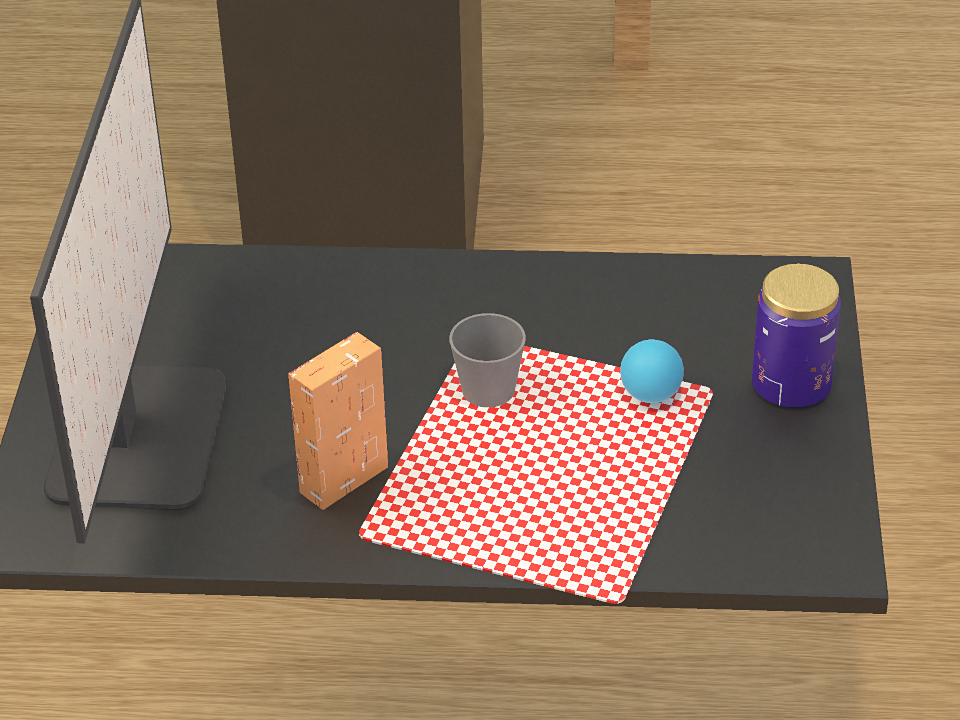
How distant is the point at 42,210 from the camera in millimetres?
4187

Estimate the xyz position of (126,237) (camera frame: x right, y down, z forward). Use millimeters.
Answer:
(-369, -128, 2353)

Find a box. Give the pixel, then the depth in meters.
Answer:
[339, 420], 2.316 meters

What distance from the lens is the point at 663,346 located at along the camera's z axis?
2454 millimetres

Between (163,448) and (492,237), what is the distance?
1.74 meters

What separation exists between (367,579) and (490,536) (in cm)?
13.8

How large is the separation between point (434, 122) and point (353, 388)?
1429 millimetres

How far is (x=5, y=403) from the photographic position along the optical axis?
3.78m

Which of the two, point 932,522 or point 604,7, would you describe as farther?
point 604,7

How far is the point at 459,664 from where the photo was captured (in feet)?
10.91

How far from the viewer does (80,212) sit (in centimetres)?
215.0

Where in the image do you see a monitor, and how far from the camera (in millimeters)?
[110, 315], 2290 millimeters

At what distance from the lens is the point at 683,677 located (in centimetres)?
329.9

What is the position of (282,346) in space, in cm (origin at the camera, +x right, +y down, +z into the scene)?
(-22.6, -1.5, 257.4)

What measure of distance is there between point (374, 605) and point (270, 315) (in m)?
0.91

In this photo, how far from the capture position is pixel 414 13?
139.33 inches

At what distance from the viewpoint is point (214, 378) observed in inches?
99.15

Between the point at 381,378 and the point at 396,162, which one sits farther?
the point at 396,162

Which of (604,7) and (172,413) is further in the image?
(604,7)
